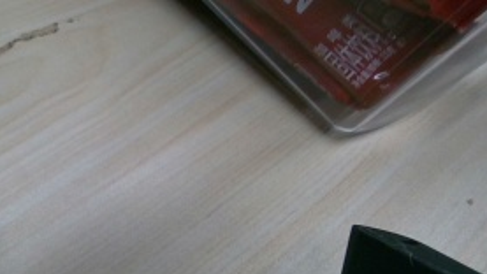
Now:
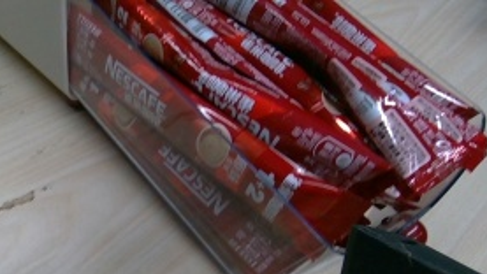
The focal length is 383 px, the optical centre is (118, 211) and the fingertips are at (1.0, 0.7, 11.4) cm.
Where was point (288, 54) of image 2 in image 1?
out of view
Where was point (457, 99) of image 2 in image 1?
out of view
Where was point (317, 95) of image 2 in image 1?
out of view
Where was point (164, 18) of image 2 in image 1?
out of view
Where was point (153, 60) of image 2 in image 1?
out of view
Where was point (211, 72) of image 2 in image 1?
out of view
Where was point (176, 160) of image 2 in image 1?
out of view
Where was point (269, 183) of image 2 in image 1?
out of view
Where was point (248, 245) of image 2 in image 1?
[345, 48]
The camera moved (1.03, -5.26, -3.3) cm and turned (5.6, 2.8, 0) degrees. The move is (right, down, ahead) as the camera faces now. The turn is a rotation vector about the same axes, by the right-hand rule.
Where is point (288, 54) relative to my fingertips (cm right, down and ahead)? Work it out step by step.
Match in image 1: out of view, so can't triangulate
Depth by eye ≈ 17.1 cm
Right of the camera = (x − centre x) × depth / focal length = (288 − 118) × 17.1 / 383 = 7.6 cm
Down from the camera = (y − centre y) × depth / focal length = (54 − 211) × 17.1 / 383 = -7.0 cm
From the fingertips = (right, down, depth) − fingertips = (7.6, -7.0, 17.1) − (1.0, 0.7, 11.4) = (6.6, -7.7, 5.7) cm
Between the fingers? no
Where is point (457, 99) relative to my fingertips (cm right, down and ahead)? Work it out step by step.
Match in image 1: out of view, so can't triangulate
Depth by eye ≈ 17.0 cm
Right of the camera ≈ 15.3 cm
Down from the camera ≈ -5.0 cm
From the fingertips = (right, down, depth) − fingertips = (15.3, -5.0, 17.0) − (1.0, 0.7, 11.4) = (14.3, -5.7, 5.6) cm
Between the fingers? no
